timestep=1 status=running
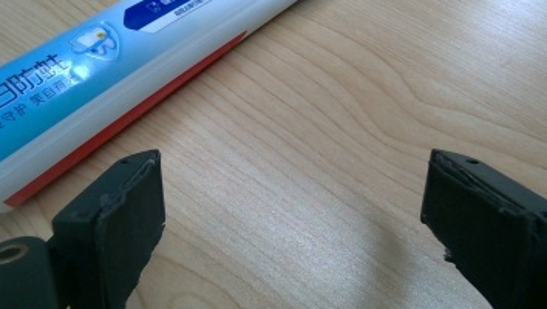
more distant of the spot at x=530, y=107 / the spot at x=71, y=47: The spot at x=530, y=107
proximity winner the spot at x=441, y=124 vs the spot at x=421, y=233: The spot at x=421, y=233
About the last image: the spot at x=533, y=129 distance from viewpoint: 14.2 centimetres
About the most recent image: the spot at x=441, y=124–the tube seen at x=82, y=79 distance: 13.7 centimetres
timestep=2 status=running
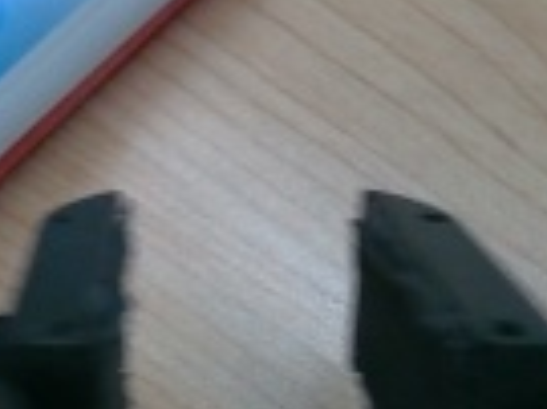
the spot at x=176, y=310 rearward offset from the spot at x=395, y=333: 5.7 centimetres
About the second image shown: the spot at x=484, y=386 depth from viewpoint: 7.4 centimetres
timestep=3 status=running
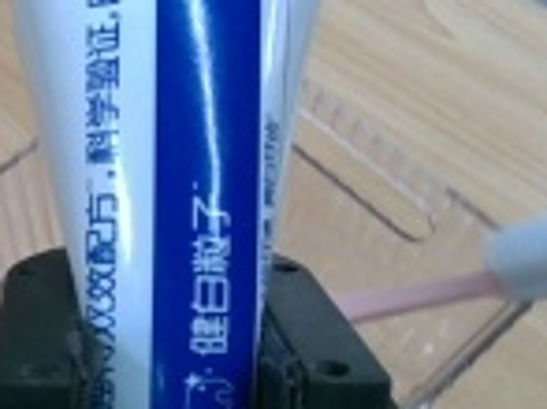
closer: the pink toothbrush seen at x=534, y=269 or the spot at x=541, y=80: The pink toothbrush seen at x=534, y=269
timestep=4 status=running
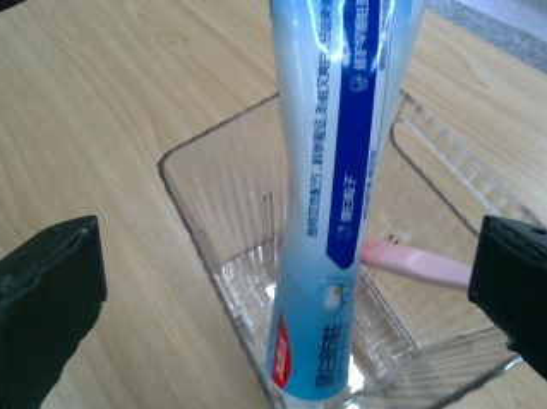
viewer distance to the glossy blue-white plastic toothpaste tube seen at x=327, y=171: 12.2 centimetres
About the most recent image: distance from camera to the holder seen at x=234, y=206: 17.6 centimetres
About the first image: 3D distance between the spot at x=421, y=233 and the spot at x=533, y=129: 7.3 centimetres
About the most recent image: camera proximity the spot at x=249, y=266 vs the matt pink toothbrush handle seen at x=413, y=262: The matt pink toothbrush handle seen at x=413, y=262
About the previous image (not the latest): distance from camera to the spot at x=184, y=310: 8.2 centimetres
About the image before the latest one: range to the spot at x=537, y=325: 32.2 centimetres
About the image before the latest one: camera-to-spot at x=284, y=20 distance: 8.6 centimetres
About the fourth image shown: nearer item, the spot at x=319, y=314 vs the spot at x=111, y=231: The spot at x=319, y=314
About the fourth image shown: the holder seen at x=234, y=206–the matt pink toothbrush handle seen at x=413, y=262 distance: 8.3 centimetres
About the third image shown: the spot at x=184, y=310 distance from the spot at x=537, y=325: 26.3 centimetres
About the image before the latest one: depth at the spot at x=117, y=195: 8.2 centimetres
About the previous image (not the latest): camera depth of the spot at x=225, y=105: 8.3 centimetres
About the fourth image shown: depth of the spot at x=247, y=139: 15.0 centimetres
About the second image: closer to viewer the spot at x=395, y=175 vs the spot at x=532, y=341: The spot at x=532, y=341
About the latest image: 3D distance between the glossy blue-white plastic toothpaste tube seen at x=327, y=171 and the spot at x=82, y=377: 17.5 centimetres
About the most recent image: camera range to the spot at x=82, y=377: 19.4 centimetres
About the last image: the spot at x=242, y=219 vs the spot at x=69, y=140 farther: The spot at x=69, y=140
